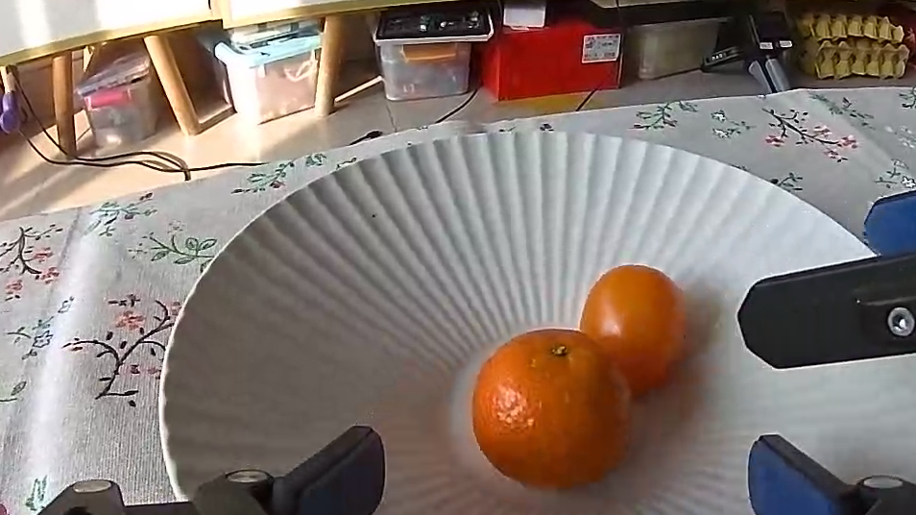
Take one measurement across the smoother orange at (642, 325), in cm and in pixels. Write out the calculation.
Physical size ≈ 3.4 cm
Opposite edges: (601, 275), (677, 366)
Apparent size = √((677 − 601)² + (366 − 275)²) = 119 px
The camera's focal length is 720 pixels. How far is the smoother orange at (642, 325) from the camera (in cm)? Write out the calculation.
Distance = focal length × physical size / apparent size = 720 × 3.4 / 119 = 20.6 cm
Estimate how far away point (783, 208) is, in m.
0.237
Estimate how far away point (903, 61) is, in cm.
140.6
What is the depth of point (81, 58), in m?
0.871
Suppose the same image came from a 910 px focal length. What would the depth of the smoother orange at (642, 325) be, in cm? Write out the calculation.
Distance = focal length × physical size / apparent size = 910 × 3.4 / 119 = 26.0 cm
